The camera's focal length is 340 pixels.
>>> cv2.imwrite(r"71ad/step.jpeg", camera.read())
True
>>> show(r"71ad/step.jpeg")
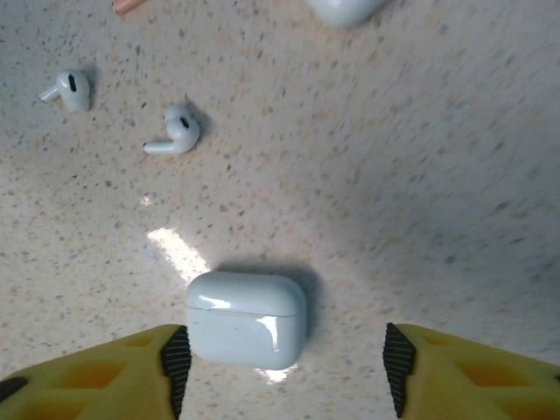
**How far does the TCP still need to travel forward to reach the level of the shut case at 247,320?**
4.8 cm

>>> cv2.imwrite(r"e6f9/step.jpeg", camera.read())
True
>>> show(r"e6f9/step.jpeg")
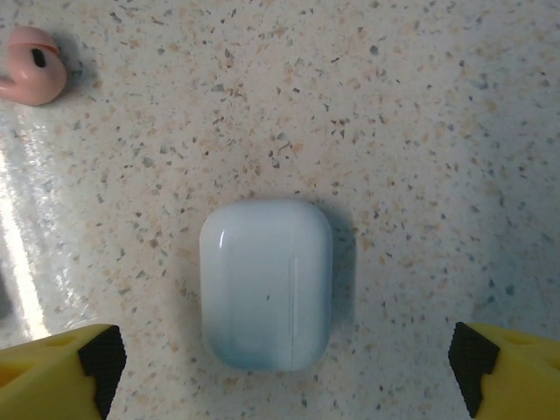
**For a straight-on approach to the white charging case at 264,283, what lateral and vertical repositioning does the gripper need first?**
Left by 0.7 cm; up by 0.3 cm

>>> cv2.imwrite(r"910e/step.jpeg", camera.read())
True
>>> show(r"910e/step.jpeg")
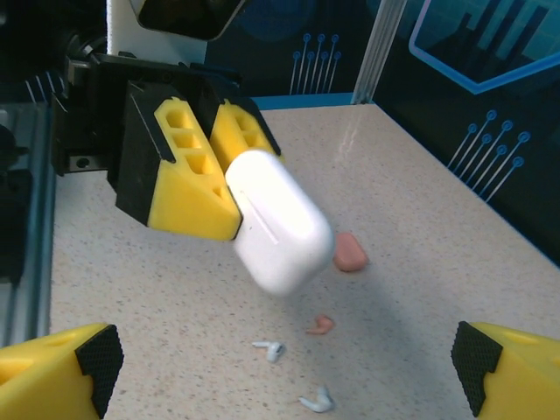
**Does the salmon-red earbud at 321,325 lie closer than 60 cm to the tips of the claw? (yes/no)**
Yes

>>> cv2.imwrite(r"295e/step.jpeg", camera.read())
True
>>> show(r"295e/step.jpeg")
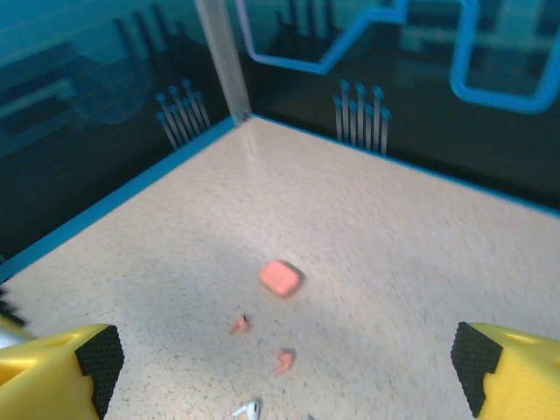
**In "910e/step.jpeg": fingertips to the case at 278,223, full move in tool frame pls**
Left by 0.3 cm; up by 1.2 cm; forward by 4.6 cm

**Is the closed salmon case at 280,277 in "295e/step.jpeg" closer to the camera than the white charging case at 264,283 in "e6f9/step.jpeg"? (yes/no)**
No

